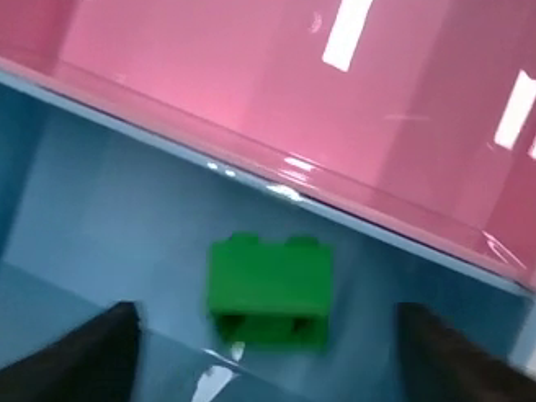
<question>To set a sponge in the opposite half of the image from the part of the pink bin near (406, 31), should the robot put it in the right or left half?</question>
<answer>Left</answer>
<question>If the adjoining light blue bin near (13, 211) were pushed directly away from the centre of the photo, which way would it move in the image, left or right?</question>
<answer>Left</answer>
